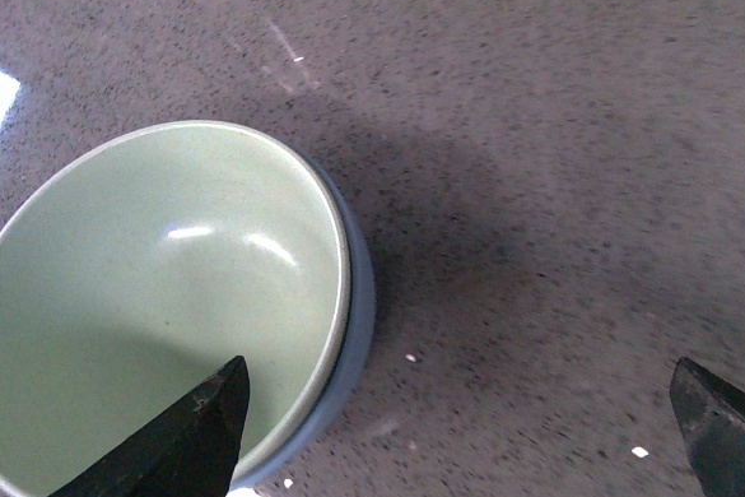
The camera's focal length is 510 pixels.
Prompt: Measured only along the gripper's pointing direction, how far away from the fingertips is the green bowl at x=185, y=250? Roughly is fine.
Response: 11cm

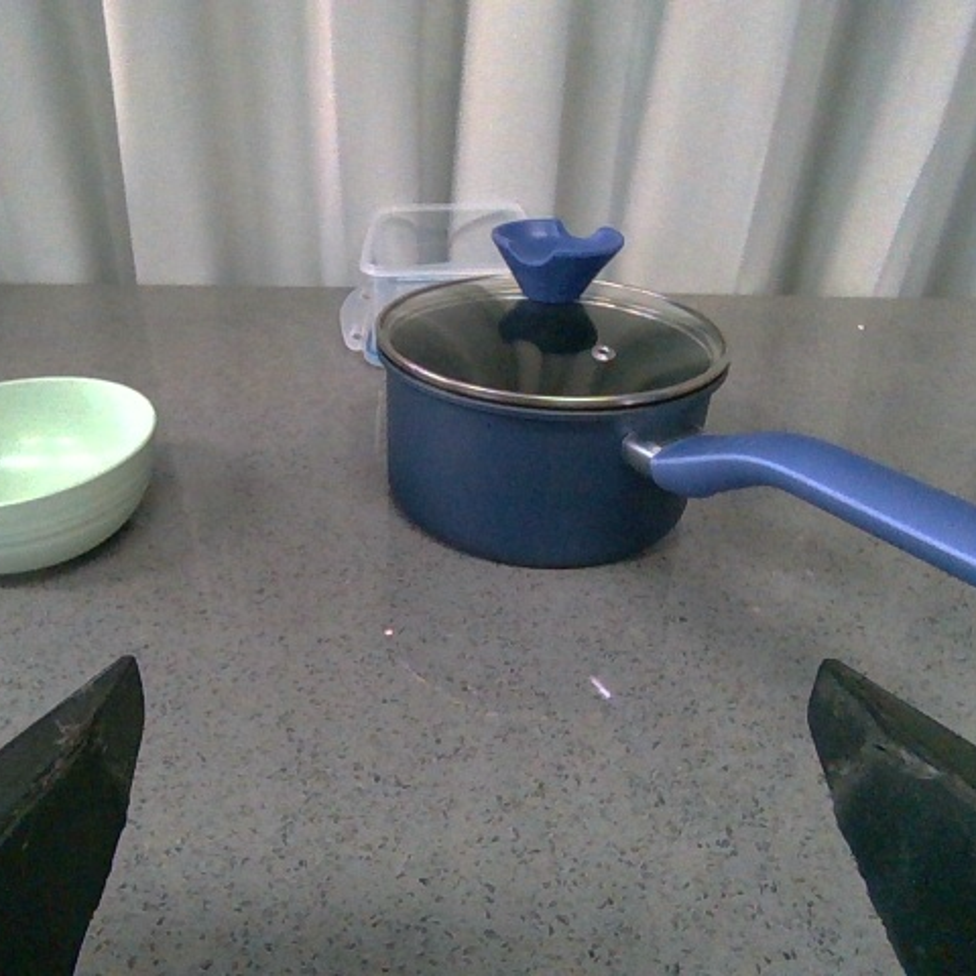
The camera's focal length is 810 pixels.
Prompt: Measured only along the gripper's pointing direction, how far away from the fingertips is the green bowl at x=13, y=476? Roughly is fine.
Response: 31cm

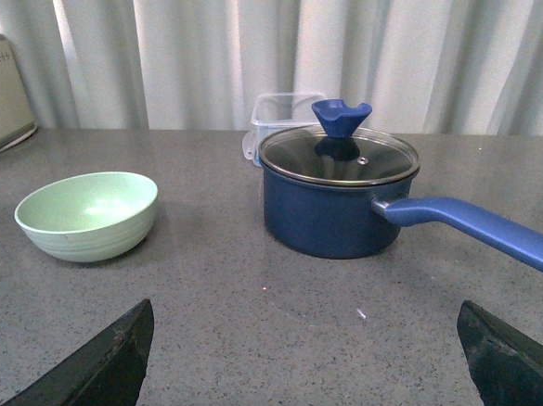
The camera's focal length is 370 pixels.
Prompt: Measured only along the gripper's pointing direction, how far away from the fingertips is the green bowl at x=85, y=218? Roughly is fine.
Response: 30cm

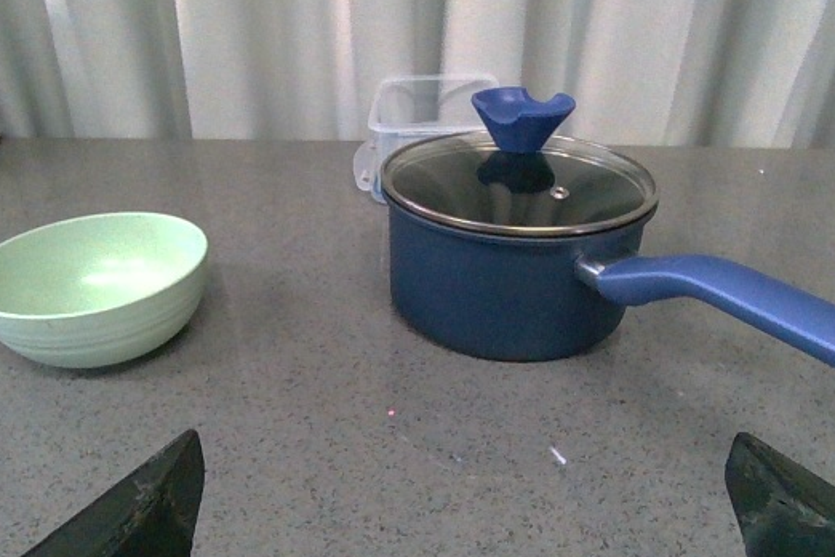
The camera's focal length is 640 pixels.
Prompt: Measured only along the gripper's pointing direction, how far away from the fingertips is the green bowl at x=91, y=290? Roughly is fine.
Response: 30cm

